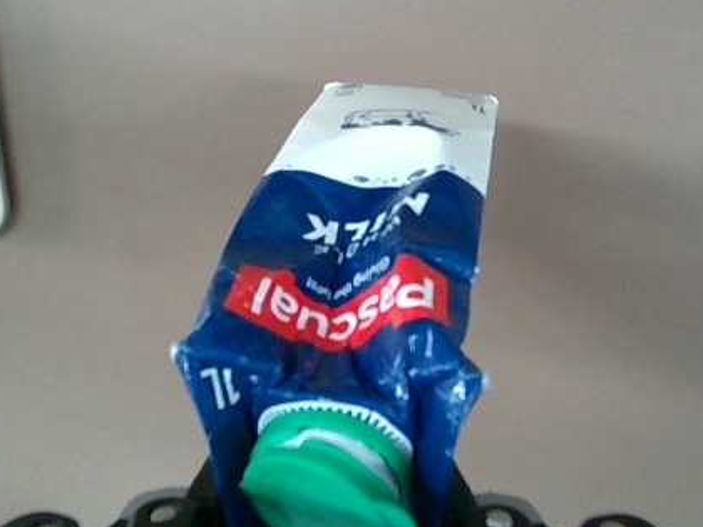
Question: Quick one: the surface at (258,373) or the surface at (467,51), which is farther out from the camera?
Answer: It's the surface at (467,51).

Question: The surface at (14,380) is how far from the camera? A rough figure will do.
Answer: I'd say 0.57 metres.

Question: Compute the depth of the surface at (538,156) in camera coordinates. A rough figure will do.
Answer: About 0.41 metres from the camera.

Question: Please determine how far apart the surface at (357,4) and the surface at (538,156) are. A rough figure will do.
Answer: I'd say 0.15 metres.

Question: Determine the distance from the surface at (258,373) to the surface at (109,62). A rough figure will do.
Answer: It comes to 0.39 metres.

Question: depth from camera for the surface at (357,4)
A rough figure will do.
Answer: I'd say 0.40 metres.

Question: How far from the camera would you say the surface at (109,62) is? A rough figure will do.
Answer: I'd estimate 0.45 metres.

